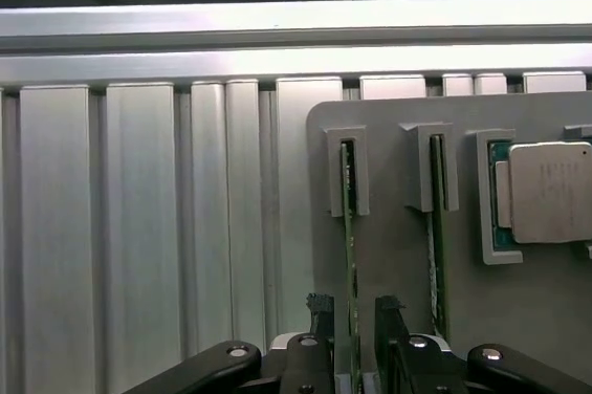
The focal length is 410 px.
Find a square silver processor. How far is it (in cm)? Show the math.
Pixel: (552, 175)
Endpoints: (550, 143), (556, 242)
Size in pixels = √((556 − 550)² + (242 − 143)²) = 99 px
Actual size ≈ 4.3 cm
Depth = focal length × actual size / size in pixels = 410 × 4.3 / 99 = 17.8 cm
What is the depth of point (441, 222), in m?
0.160
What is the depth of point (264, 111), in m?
0.197
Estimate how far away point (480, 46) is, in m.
0.200
